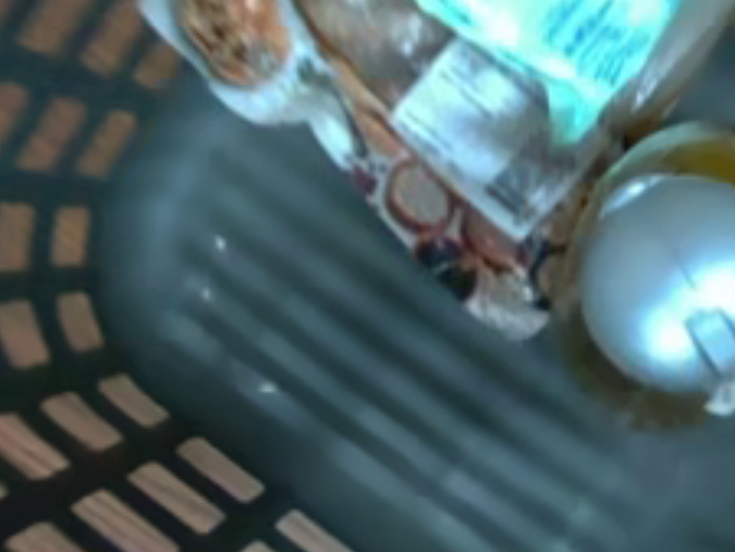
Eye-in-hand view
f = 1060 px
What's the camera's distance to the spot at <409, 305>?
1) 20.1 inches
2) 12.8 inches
2)
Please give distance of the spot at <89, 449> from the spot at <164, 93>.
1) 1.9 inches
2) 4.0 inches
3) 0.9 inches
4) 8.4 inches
2)
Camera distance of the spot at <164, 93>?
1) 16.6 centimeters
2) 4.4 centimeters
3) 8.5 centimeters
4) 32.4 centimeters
4)
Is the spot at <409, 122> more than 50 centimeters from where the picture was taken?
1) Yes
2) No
2)
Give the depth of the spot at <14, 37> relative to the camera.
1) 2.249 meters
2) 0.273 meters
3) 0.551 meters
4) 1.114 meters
2)
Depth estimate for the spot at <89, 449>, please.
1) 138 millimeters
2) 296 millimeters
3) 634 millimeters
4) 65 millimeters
2)
